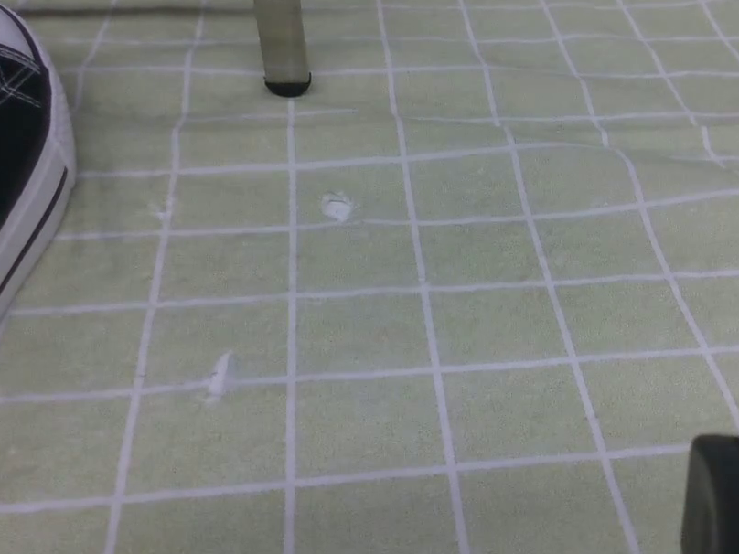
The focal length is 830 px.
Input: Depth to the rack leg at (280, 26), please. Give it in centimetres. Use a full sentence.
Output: The rack leg at (280, 26) sits 40.0 cm from the camera.
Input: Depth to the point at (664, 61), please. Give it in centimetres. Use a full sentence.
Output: The point at (664, 61) sits 44.6 cm from the camera.
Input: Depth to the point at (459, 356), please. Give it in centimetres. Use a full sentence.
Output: The point at (459, 356) sits 28.3 cm from the camera.
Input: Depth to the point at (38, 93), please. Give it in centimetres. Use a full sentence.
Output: The point at (38, 93) sits 34.3 cm from the camera.
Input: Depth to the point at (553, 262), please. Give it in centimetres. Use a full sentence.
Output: The point at (553, 262) sits 31.5 cm from the camera.
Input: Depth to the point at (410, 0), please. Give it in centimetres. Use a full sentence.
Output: The point at (410, 0) sits 51.2 cm from the camera.
